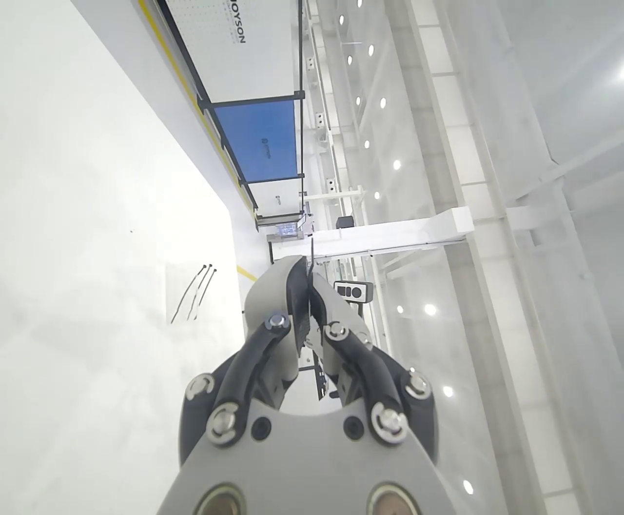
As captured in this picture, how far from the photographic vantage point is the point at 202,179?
49.6cm

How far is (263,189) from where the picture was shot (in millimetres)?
2534

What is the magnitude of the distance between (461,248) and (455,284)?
1.550 ft

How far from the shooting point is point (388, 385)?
0.07m

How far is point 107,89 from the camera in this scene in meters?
0.25

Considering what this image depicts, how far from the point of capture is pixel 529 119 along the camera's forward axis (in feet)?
6.59

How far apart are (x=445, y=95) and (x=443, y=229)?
167.3 centimetres

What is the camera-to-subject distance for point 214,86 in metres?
1.69

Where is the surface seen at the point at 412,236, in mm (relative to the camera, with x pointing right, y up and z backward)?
(1316, 443, -2770)

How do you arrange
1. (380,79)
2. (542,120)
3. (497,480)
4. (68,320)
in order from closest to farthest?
(68,320), (542,120), (497,480), (380,79)

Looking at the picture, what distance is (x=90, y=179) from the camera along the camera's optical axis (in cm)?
21.6

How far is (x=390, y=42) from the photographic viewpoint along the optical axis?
3407 mm

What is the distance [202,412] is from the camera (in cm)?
7.1

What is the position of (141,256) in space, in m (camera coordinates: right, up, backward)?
(-0.214, 0.019, -0.280)

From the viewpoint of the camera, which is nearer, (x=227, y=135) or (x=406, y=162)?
(x=227, y=135)

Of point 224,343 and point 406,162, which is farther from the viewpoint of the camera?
point 406,162

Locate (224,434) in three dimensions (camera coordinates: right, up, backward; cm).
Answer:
(-2.4, -4.7, -6.3)

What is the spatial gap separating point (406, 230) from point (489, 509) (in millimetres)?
3708

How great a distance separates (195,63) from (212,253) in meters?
1.90

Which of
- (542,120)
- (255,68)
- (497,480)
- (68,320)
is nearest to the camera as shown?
(68,320)

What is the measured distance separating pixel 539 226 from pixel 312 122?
14.499ft

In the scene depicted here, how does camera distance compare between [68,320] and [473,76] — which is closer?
[68,320]

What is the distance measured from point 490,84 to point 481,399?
363.9 cm
